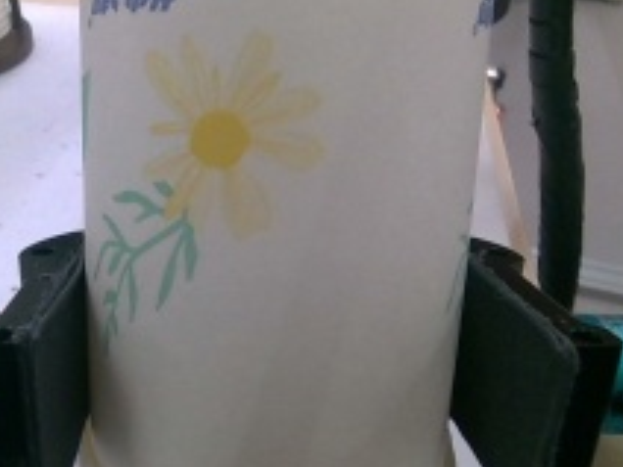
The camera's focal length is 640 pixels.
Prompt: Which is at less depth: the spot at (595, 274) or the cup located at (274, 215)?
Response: the cup located at (274, 215)

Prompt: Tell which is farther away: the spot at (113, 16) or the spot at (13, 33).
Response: the spot at (13, 33)

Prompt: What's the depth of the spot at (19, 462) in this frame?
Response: 71 mm

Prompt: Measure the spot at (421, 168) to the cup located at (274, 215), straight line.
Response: 18 mm

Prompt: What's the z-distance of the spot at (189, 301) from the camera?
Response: 76 mm

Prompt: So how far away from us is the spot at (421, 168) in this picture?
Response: 77 mm

